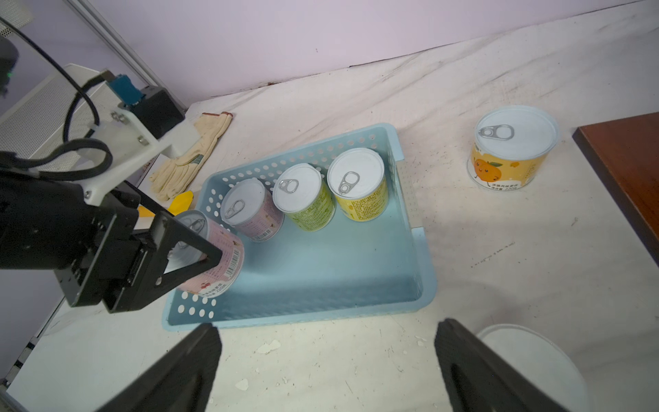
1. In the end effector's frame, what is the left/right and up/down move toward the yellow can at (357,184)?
To center the yellow can at (357,184) on the tool axis, the gripper moves 0.038 metres to the right and 0.025 metres down.
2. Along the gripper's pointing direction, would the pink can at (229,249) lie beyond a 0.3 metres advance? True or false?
False
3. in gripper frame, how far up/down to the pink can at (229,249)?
The gripper's vertical error to the pink can at (229,249), expressed in its own frame, is 0.072 metres down.
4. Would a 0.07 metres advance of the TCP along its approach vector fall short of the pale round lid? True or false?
False
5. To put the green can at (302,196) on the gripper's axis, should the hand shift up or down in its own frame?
In the gripper's frame, the vertical direction toward the green can at (302,196) is down.
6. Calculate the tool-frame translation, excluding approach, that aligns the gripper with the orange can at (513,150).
The sideways and vertical offset from the gripper's axis to the orange can at (513,150) is 0.202 metres to the right and 0.022 metres up.
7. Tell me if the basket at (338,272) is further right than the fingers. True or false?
True
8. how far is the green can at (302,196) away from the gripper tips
The green can at (302,196) is located 0.225 metres from the end effector's fingertips.
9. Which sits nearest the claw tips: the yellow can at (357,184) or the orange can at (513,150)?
From the fingertips, the nearer of the yellow can at (357,184) and the orange can at (513,150) is the yellow can.
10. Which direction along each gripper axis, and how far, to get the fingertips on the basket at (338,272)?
In the gripper's frame, the offset from the fingertips to the basket at (338,272) is 0.016 metres to the right, 0.128 metres down and 0.173 metres forward.
